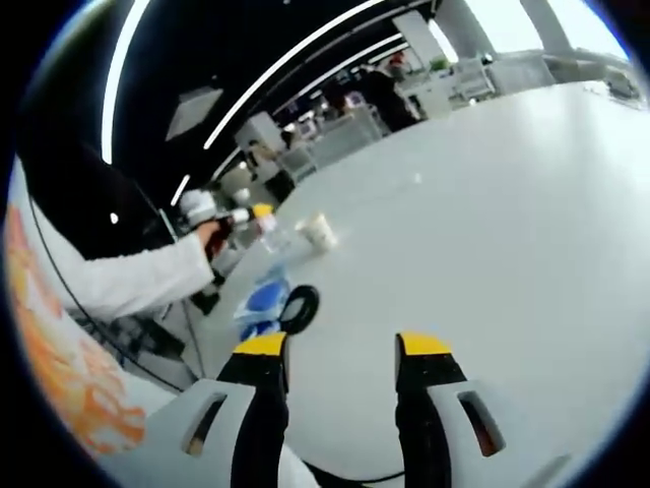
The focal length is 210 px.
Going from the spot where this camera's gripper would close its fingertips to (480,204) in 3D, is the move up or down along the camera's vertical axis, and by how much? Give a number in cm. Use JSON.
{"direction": "up", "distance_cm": 11.2}

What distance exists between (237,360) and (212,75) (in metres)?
3.68

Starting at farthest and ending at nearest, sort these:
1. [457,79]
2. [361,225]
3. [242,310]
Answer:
[457,79] → [361,225] → [242,310]

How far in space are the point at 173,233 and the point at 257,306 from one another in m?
0.52

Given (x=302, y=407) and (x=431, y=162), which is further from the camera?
(x=431, y=162)

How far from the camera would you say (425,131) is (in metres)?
0.75

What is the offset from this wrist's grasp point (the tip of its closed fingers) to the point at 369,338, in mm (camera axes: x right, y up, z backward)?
(31, -78, -136)

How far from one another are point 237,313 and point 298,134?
368.0 centimetres

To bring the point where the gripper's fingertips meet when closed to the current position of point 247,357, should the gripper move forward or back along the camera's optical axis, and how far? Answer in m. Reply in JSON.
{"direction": "back", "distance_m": 0.051}

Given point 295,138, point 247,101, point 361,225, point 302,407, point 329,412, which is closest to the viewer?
point 329,412

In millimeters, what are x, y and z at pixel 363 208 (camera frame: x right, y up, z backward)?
(66, 74, -548)

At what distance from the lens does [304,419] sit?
20.6cm

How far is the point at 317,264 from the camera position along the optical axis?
47.4 centimetres

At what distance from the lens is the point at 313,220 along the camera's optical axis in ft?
1.59

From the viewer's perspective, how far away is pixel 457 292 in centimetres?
23.5

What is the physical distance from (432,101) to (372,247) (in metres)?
3.03

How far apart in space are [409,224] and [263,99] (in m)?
5.27

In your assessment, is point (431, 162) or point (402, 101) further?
point (402, 101)

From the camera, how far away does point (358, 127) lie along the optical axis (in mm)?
1101

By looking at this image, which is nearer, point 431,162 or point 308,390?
point 308,390

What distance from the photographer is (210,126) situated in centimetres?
355.6

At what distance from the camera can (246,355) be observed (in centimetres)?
7.8

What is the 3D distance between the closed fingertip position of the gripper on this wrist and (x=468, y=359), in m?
0.15

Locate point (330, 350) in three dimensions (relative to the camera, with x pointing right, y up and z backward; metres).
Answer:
(-0.009, -0.161, -0.281)

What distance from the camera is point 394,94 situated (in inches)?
87.51

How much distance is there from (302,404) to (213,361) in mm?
325

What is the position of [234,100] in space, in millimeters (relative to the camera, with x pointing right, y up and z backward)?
(-2059, 2752, -3321)
